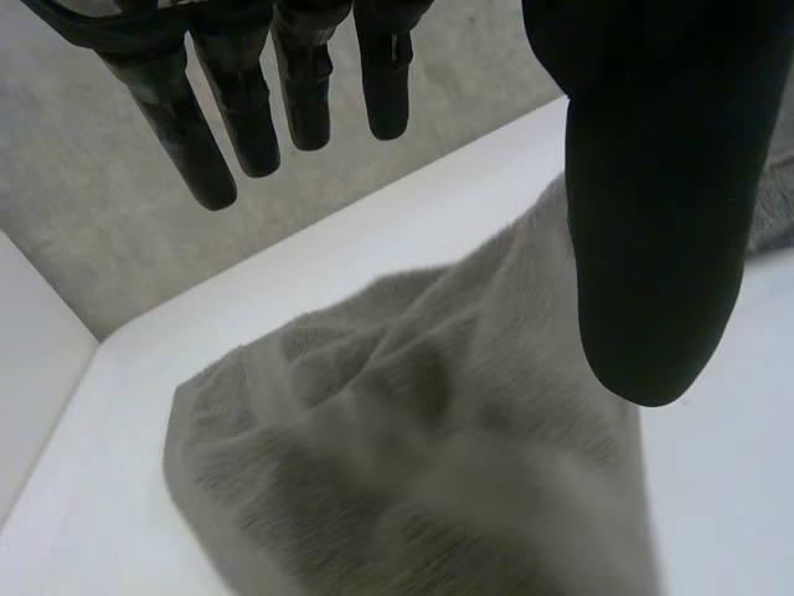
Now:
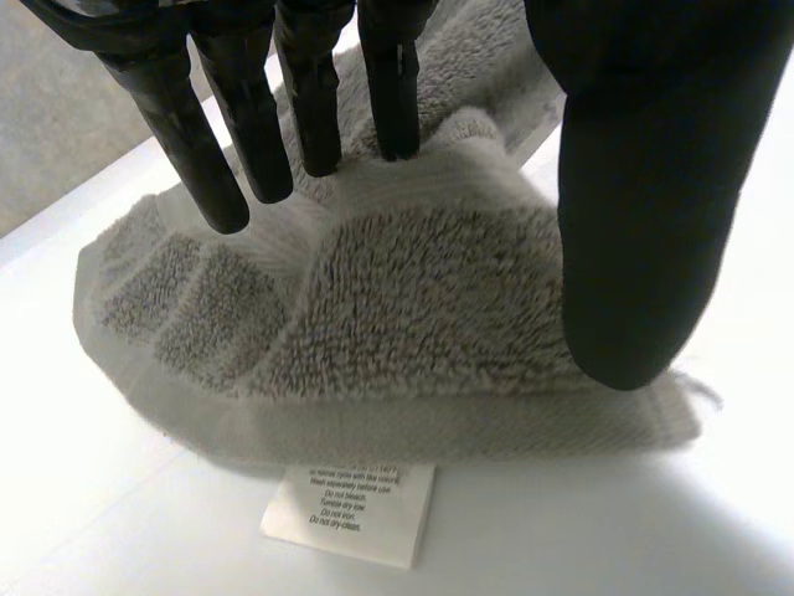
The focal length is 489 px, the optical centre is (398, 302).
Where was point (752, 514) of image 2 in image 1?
out of view
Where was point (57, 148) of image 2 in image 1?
[199, 248]
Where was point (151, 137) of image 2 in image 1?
[273, 245]
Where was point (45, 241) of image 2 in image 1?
[178, 330]
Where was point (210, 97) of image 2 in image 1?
[327, 218]
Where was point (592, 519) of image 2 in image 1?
out of view
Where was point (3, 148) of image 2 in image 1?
[160, 245]
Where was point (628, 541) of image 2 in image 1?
out of view
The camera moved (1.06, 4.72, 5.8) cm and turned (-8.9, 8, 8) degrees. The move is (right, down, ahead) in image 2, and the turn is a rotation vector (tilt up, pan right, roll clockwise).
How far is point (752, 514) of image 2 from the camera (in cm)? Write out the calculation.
In image 1: out of view, so can't triangulate
Estimated depth: about 11.8 cm
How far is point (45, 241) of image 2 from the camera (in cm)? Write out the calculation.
In image 1: (178, 330)
Lens distortion: small
Without the rotation = (178, 330) rotated by (8.9, -8, -8) degrees = (92, 291)
Shift in y = 291 - 241 = 50 px
Pixels from centre = 291 - 302 = -11 px
Depth = (focal length * move down - pixels from centre * move ahead) / shift = (489 * 4.72 - (-11) * 5.8) / 50 = (2308.08 - (-63.8)) / 50 = 2371.88 / 50 = 47.4 cm
